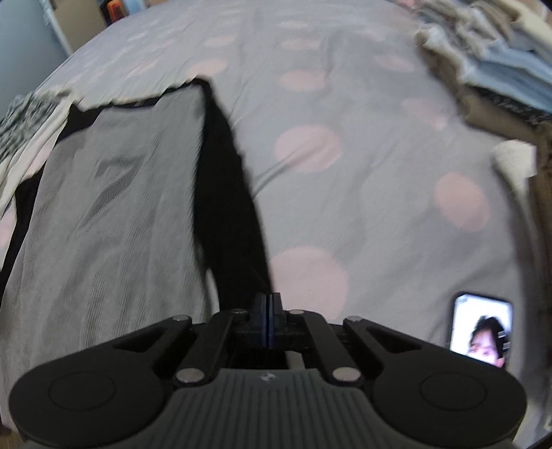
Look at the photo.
[INFO] the point at (x=356, y=406) depth estimate: 4.4cm
[INFO] camera range to the point at (x=269, y=184): 24.6cm
[INFO] lens-to-point at (x=479, y=130) distance: 27.6cm
